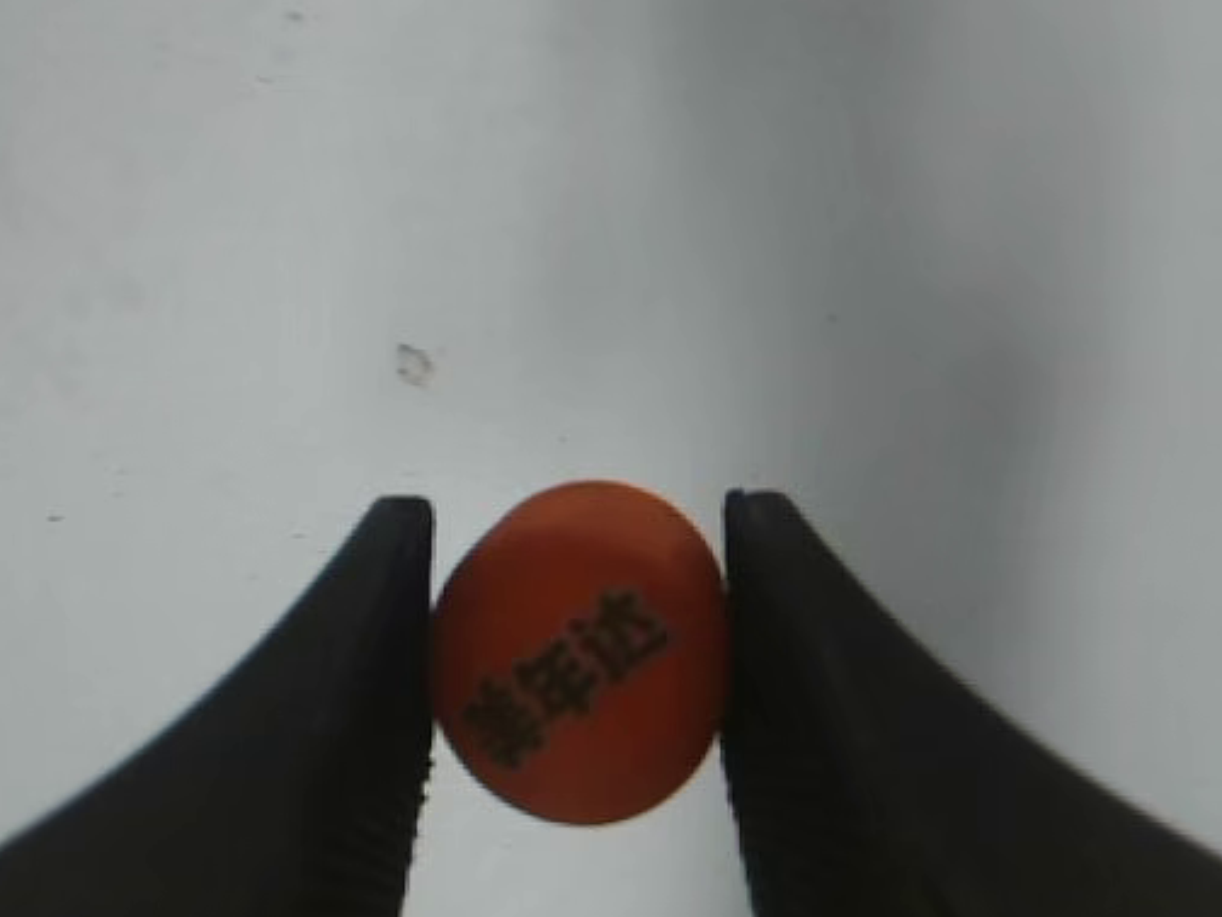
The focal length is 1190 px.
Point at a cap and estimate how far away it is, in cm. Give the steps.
Position in the image: (578, 646)
Endpoints: (579, 481), (579, 823)
Size in the image = 823 - 481 = 342 px
Real size ~ 3.1 cm
Depth = focal length * real size / size in the image = 1190 * 3.1 / 342 = 10.8 cm
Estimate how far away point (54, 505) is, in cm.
24.8
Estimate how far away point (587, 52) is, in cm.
23.8
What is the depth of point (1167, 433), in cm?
23.5
